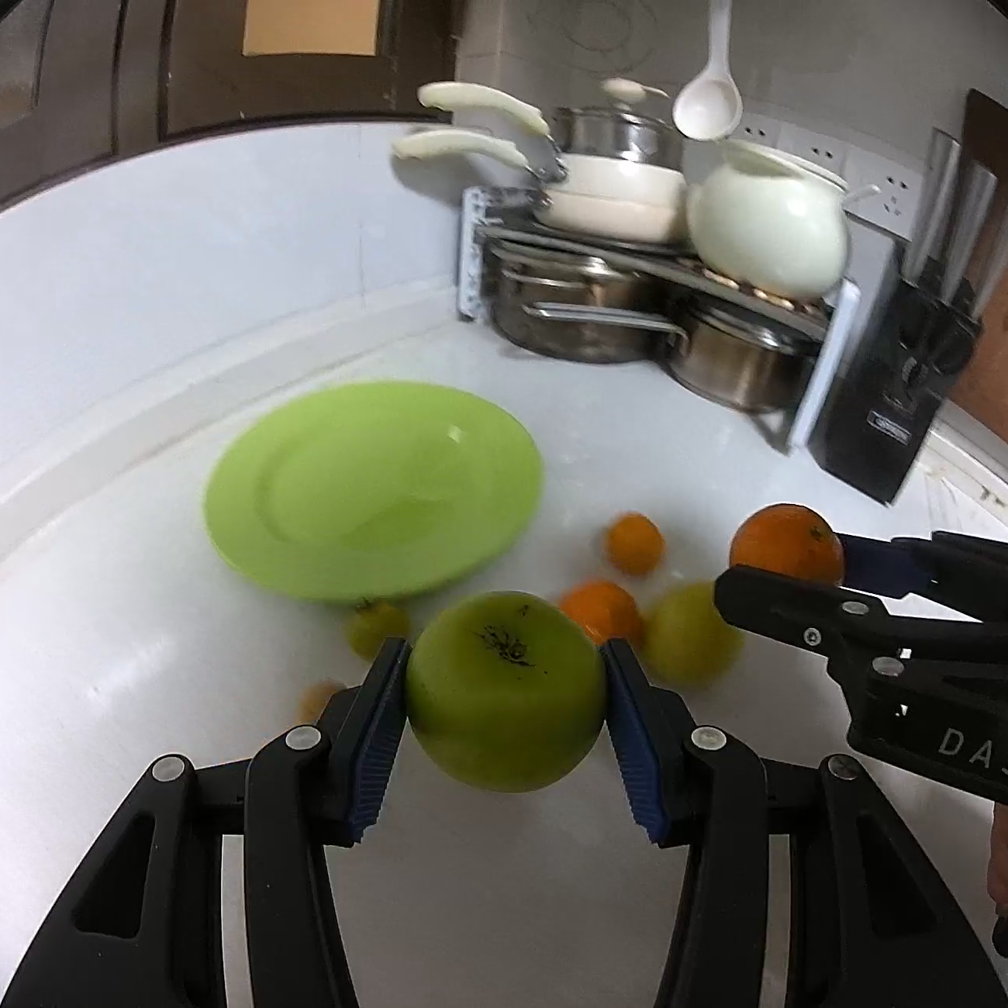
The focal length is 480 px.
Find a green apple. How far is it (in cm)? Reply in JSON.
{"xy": [503, 680], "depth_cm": 9.5}
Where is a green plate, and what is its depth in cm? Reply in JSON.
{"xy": [383, 488], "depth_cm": 30.2}
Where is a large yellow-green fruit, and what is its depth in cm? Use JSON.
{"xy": [693, 645], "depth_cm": 19.0}
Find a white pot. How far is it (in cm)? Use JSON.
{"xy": [766, 222], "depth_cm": 28.0}
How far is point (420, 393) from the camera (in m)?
0.37
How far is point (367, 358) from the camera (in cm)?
46.0
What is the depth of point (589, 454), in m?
0.35
